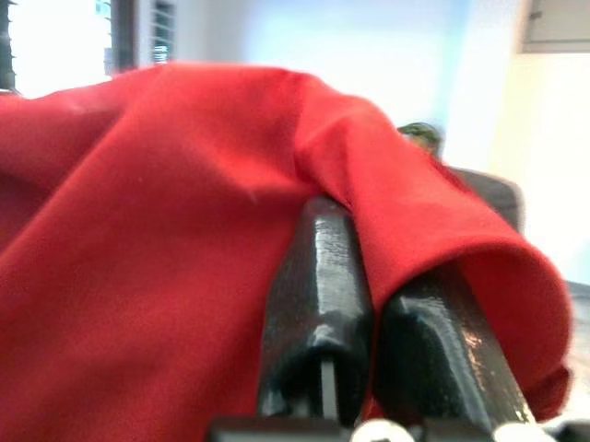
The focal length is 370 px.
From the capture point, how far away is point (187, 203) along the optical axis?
0.088 metres

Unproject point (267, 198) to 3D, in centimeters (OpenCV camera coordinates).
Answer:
(-0.7, -0.4, 9.0)

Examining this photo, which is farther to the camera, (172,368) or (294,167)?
(294,167)

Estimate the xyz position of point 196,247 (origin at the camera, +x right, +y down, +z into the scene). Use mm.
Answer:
(-24, 8, 87)

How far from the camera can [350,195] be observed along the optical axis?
2.83 inches

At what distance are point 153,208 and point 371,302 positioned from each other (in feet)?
0.184

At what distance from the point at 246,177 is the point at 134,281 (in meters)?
0.035

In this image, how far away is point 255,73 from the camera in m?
0.101

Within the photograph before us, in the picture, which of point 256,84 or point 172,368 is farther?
point 256,84

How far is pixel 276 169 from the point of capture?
95 mm

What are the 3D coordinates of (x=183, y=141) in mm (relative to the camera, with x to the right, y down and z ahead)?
(-27, -18, 88)

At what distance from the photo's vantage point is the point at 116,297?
0.262 ft

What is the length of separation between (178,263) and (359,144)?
0.049 m

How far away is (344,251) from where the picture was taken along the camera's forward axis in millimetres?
60

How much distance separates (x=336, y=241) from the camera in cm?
6.2

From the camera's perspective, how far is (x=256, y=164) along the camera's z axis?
0.311 ft

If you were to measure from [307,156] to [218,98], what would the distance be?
0.029 metres

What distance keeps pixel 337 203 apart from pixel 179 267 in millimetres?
39

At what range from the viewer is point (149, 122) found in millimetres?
87
